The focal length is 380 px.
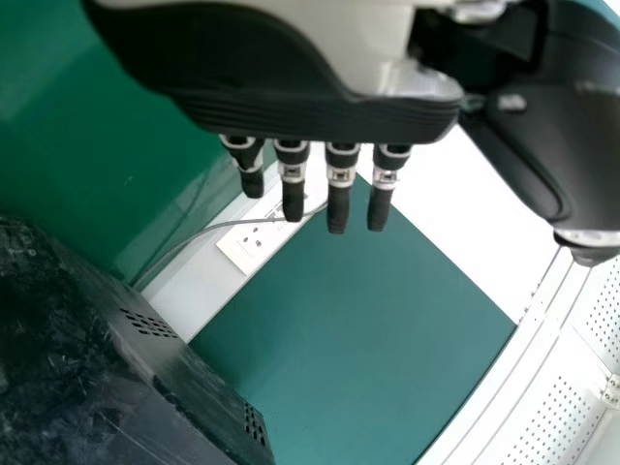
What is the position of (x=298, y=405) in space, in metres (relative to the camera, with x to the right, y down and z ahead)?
(-0.030, 0.267, 0.515)

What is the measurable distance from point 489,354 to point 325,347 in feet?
0.944

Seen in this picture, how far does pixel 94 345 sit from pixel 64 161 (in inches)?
4.94

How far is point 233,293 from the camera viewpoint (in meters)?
0.529

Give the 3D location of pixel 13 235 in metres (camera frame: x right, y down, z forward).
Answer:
(-0.173, 0.008, 0.172)

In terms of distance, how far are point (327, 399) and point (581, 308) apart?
1.736ft

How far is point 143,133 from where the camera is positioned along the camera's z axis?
27.3cm

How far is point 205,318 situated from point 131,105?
0.351 meters

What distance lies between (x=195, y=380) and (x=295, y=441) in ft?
0.988

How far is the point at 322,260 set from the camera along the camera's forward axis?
570 millimetres

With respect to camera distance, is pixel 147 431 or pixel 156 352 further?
pixel 156 352

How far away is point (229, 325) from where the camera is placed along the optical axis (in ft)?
1.709

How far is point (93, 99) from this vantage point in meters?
0.204

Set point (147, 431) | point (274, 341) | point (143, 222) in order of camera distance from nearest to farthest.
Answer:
point (147, 431)
point (143, 222)
point (274, 341)

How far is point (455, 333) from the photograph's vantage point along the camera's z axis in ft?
1.916

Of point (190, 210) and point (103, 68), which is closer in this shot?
point (103, 68)

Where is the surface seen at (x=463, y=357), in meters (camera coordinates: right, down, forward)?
(0.237, 0.225, 0.577)

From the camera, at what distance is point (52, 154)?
201 mm

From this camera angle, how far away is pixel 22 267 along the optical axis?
0.162m

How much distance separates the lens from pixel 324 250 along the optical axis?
22.60 inches

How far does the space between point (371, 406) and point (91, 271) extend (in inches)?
17.30

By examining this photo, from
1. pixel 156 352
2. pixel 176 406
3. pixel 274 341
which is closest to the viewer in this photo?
pixel 176 406

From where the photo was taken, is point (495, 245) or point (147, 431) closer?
point (147, 431)
